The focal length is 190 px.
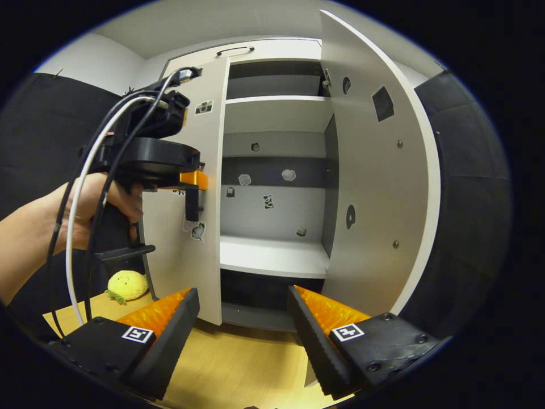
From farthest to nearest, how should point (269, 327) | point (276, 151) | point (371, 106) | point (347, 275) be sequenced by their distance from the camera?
point (276, 151) > point (269, 327) > point (347, 275) > point (371, 106)

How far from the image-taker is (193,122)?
33.5 cm

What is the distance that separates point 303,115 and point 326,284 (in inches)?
20.03

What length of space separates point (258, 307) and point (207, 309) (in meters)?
0.171

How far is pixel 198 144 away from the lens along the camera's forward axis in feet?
1.089

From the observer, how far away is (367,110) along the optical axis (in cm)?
18.3

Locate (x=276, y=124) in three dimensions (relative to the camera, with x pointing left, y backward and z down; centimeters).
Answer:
(-2.4, -55.8, -30.7)

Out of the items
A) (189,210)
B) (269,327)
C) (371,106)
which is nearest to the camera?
(371,106)

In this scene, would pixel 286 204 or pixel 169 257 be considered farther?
pixel 286 204

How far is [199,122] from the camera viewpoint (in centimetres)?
33.0

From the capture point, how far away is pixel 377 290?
14.4 cm

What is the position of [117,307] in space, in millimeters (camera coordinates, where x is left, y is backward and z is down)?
(570, -384, 459)

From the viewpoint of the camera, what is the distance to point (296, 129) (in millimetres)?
606

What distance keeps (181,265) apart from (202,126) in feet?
1.198

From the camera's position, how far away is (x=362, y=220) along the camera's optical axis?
228 millimetres

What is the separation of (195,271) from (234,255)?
13.6 centimetres

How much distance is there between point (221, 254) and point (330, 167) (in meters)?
0.448

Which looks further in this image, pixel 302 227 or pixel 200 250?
pixel 302 227

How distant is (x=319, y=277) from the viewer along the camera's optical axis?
382 mm

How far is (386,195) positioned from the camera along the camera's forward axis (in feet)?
0.534

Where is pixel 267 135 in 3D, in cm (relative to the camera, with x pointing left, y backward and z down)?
(1.0, -64.2, -29.6)

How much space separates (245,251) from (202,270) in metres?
0.178

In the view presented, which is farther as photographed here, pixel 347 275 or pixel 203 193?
pixel 203 193
